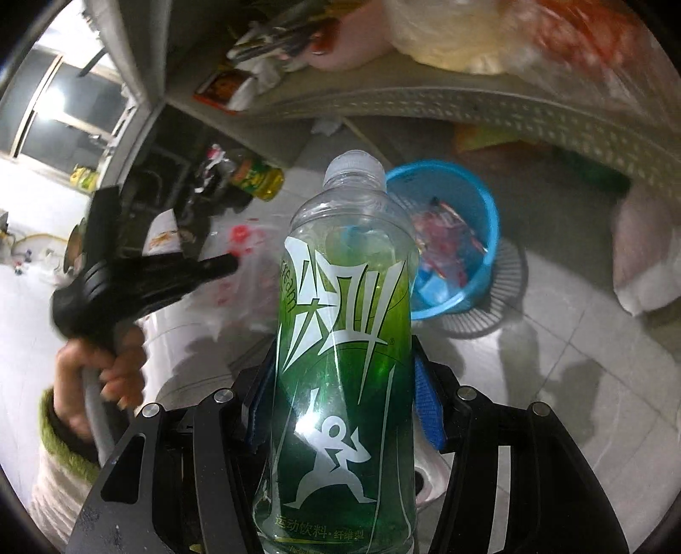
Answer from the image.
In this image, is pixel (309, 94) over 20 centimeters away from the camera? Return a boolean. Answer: True
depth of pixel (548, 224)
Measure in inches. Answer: 15 inches
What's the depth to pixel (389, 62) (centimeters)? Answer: 27 centimeters
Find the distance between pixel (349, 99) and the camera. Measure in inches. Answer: 13 inches
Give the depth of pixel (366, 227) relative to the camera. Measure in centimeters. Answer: 10 centimeters
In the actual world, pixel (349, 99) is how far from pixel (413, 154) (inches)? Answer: 15 inches
